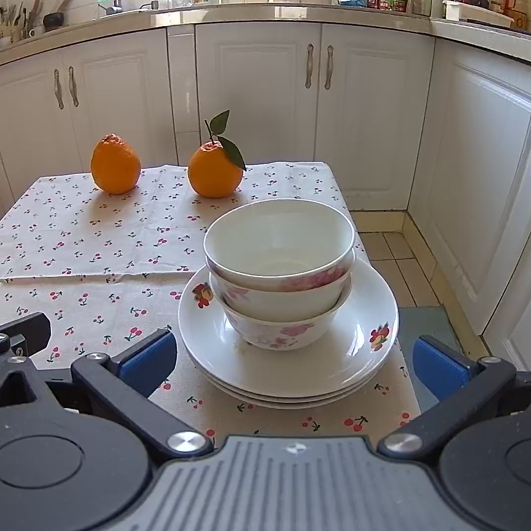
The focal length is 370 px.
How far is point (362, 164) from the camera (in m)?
1.253
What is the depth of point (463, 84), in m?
0.875
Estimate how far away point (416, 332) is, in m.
1.025
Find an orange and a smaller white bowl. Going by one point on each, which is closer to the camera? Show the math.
Orange: pixel (115, 165), depth ~ 49.4 cm
Smaller white bowl: pixel (260, 305), depth ~ 23.4 cm
Comparison: 23.4 < 49.4
Closer: smaller white bowl
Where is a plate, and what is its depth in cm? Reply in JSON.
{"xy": [359, 338], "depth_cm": 30.2}
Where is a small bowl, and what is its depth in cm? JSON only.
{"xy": [268, 245], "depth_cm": 30.0}
